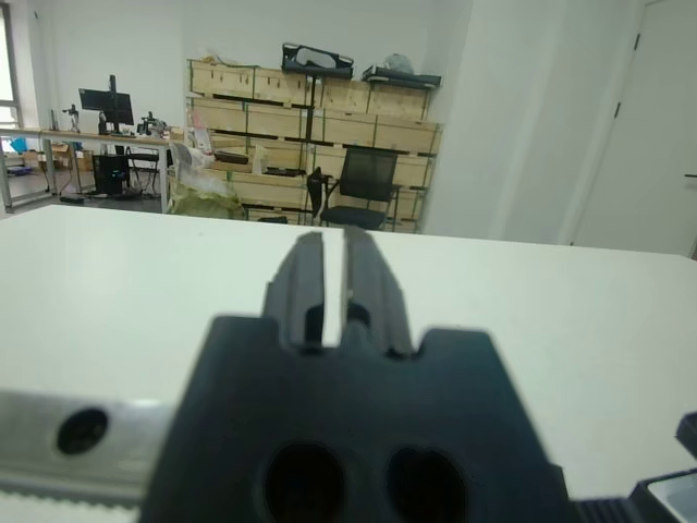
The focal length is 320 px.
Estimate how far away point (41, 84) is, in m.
3.27
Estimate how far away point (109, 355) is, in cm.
23.4
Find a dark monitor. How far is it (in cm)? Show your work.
Location: (95, 100)
Endpoints: (82, 103), (131, 110)
Span in pixels = √((131 - 82)² + (110 - 103)²) = 49 px
Physical span ≈ 45.9 cm
Depth = focal length · physical span / span in pixels = 320 · 45.9 / 49 = 299.8 cm
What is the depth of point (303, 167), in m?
2.70
